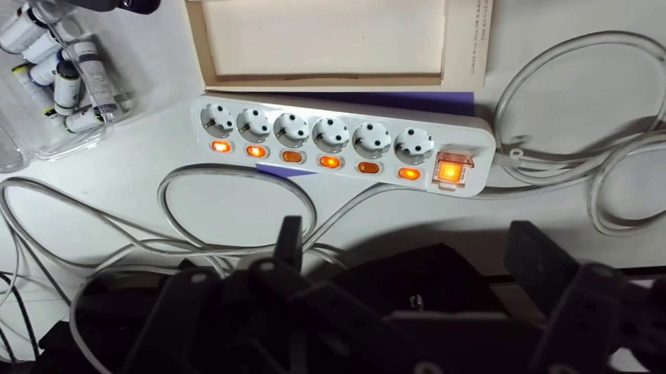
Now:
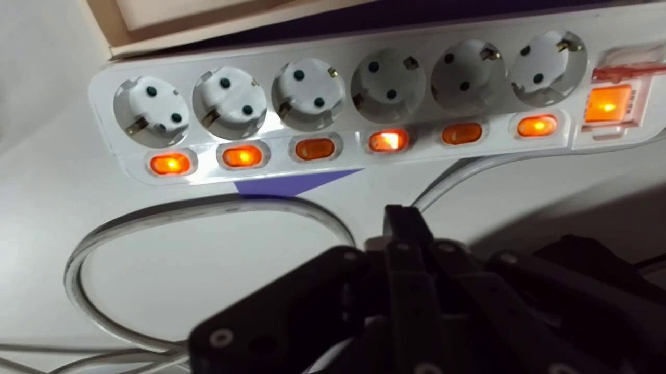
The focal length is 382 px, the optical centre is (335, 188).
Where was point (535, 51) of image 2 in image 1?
[415, 134]
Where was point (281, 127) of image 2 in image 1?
[276, 142]
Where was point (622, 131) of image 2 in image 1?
[456, 188]
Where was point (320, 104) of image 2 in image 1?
[301, 133]
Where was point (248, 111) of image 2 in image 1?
[265, 128]
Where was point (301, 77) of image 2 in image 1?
[293, 118]
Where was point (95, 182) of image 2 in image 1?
[184, 143]
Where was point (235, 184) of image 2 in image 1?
[255, 162]
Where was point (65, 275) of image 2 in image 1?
[158, 188]
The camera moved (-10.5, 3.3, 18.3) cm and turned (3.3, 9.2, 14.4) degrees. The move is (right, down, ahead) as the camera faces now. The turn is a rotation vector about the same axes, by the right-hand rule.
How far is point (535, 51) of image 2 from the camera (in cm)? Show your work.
Same point in image 1: (415, 134)
Lens distortion: small
With the camera's turn undone = (415, 134) rotated by (-3.3, -9.2, -14.4) degrees = (340, 147)
Shift in x = 340 - 535 = -195 px
Pixels from centre = 340 - 335 = 5 px
Depth = (focal length * move right - pixels from centre * move ahead) / shift = (382 * (-10.5) - 5 * 18.3) / (-195) = (-4011 - 91.5) / (-195) = -4102.5 / (-195) = 21.0 cm
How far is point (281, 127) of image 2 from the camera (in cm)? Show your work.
Same point in image 1: (276, 142)
Lens distortion: small
With the camera's turn undone = (276, 142) rotated by (-3.3, -9.2, -14.4) degrees = (205, 187)
Shift in x = 205 - 281 = -76 px
Pixels from centre = 205 - 335 = -130 px
Depth = (focal length * move right - pixels from centre * move ahead) / shift = (382 * (-10.5) - (-130) * 18.3) / (-76) = (-4011 - (-2379)) / (-76) = -1632 / (-76) = 21.5 cm
